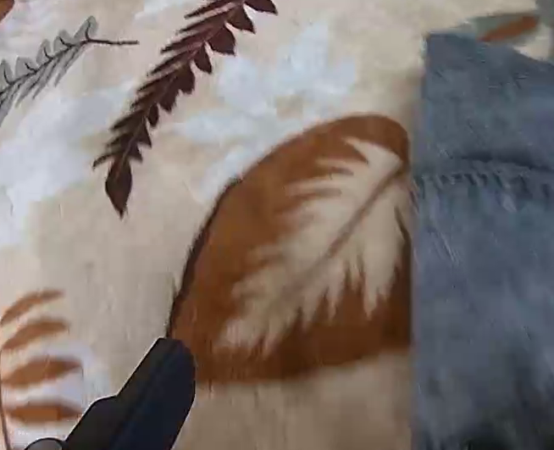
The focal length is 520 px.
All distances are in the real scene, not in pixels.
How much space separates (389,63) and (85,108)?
0.175m

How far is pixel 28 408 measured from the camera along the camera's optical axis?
21.0 centimetres

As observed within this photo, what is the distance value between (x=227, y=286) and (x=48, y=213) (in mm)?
114

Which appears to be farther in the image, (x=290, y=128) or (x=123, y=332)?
(x=290, y=128)

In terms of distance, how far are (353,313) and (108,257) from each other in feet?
0.382

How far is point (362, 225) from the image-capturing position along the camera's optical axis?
21.1cm

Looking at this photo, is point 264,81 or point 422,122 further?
point 264,81

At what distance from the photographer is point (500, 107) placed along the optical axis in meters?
0.167

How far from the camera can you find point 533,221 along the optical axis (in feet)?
0.486

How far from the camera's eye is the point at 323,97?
25.2cm

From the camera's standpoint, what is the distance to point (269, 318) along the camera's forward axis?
0.659 feet

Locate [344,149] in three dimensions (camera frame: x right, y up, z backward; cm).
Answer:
(3.0, 3.4, -23.3)

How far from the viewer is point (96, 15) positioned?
1.087ft

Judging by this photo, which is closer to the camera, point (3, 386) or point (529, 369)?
point (529, 369)

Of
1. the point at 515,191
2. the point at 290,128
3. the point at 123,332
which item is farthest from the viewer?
the point at 290,128

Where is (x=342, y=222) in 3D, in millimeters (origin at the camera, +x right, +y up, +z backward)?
(27, 1, -214)

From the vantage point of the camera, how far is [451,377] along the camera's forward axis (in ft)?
0.470

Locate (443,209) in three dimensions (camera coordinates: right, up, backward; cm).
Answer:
(5.4, 0.5, -16.5)

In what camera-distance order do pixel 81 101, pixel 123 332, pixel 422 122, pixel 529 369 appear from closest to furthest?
pixel 529 369 → pixel 422 122 → pixel 123 332 → pixel 81 101

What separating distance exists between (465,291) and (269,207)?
0.100m

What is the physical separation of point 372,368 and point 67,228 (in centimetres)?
16.3

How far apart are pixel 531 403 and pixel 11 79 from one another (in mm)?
362

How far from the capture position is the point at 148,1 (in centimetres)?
32.6
